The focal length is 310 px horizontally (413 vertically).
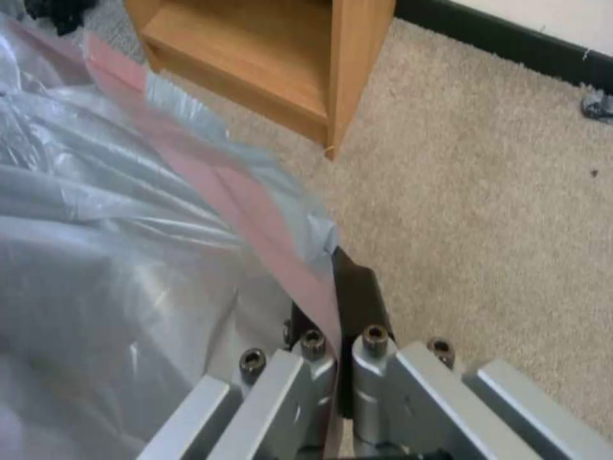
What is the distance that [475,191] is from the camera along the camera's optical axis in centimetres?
51.4

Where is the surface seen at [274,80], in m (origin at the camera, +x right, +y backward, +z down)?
(-0.059, -0.538, -0.196)

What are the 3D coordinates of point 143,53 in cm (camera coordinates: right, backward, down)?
(-35.3, -65.5, -28.4)

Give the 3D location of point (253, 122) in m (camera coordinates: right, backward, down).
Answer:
(-0.102, -0.581, -0.153)

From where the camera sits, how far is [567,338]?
1.415 feet

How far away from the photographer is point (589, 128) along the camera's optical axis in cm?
54.8

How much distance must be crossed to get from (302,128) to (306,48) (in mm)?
110

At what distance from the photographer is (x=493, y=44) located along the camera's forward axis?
60.1 cm

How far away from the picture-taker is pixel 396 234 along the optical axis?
0.49m

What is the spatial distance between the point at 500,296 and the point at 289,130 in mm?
401

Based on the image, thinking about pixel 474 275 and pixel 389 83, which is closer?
pixel 474 275

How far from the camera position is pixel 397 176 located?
53.0cm

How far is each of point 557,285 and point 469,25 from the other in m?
0.39

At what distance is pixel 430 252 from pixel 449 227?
48 millimetres

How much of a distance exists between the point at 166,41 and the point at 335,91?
0.34 meters

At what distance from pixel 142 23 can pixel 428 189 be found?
0.57 meters

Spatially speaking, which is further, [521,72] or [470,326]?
[521,72]

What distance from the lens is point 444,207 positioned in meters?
0.51

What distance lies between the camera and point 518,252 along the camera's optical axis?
0.48 m

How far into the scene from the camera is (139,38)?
584 millimetres

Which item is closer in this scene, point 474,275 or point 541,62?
point 474,275
